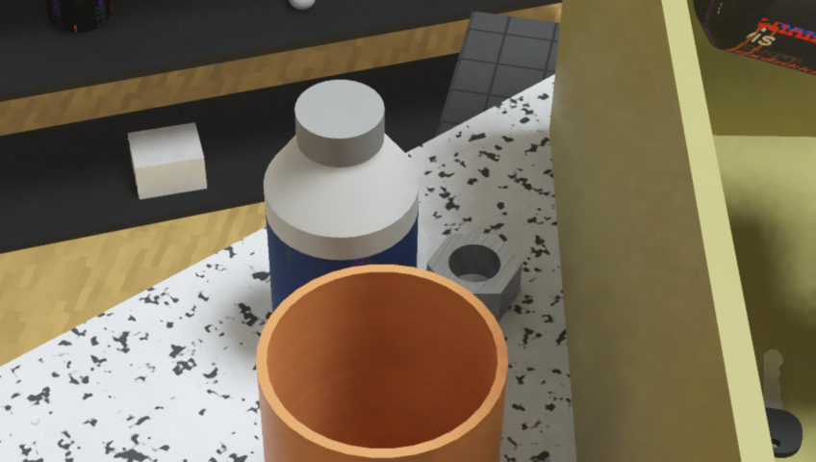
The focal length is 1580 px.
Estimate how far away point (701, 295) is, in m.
0.337
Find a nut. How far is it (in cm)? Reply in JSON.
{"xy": [483, 263], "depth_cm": 62.3}
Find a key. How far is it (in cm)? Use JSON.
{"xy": [777, 417], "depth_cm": 57.3}
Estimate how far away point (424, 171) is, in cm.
67.1
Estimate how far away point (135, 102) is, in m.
1.951
